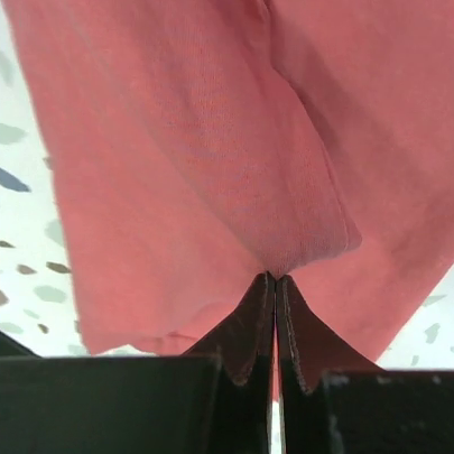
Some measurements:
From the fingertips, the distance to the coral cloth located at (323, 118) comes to 7.7 cm.
